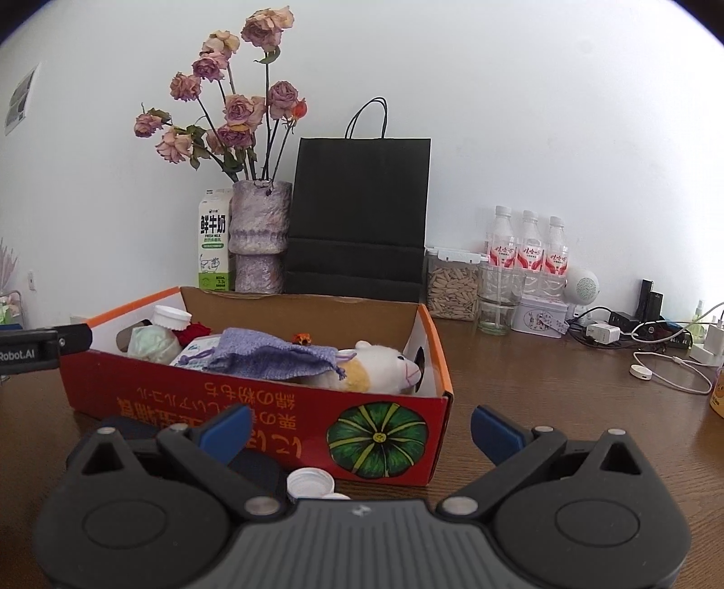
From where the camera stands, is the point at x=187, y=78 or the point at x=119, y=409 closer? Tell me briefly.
That would be the point at x=119, y=409.

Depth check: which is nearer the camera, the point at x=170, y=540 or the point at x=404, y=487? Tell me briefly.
The point at x=170, y=540 is in front.

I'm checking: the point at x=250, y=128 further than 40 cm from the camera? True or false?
True.

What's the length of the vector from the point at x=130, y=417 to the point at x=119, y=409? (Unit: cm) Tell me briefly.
They're about 1.2 cm apart.

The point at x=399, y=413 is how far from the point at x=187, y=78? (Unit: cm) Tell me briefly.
That's roughly 70.4 cm.

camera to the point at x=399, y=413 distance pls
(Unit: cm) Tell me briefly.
Looks like 18.3 cm.

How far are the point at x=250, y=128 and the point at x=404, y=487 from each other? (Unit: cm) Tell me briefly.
Straight line: 58.5 cm.

